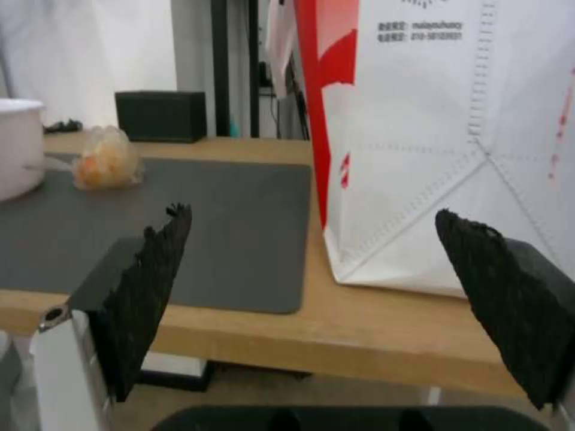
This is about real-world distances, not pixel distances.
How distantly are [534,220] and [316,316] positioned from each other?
0.590 ft

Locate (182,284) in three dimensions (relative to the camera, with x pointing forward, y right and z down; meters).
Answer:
(0.288, -0.106, 0.052)

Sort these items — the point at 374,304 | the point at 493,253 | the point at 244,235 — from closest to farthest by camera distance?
the point at 493,253 → the point at 374,304 → the point at 244,235

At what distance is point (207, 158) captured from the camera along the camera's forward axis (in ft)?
2.179

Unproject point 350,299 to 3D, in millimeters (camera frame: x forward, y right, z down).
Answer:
(278, 58, 60)

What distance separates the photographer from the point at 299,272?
309mm

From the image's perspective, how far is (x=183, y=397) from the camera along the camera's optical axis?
1.199 metres

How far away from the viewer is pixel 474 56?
0.207 metres

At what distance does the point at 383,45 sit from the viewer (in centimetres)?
22.3

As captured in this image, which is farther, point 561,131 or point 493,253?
point 561,131

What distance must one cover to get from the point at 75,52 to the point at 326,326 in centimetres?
99.0

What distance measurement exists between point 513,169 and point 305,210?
10.49 inches

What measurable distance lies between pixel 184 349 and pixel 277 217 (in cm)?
20.0

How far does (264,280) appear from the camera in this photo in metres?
0.299

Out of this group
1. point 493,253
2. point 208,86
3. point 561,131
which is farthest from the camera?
point 208,86

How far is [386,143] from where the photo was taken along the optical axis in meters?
0.237

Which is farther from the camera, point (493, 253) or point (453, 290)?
point (453, 290)

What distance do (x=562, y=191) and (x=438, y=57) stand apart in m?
0.118

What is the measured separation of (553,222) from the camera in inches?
8.58

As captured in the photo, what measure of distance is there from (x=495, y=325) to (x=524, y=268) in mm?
19

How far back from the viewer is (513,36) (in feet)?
0.652

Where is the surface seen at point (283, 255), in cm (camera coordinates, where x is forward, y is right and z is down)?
(33.7, -0.8, 3.5)

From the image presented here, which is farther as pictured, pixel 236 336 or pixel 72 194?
pixel 72 194
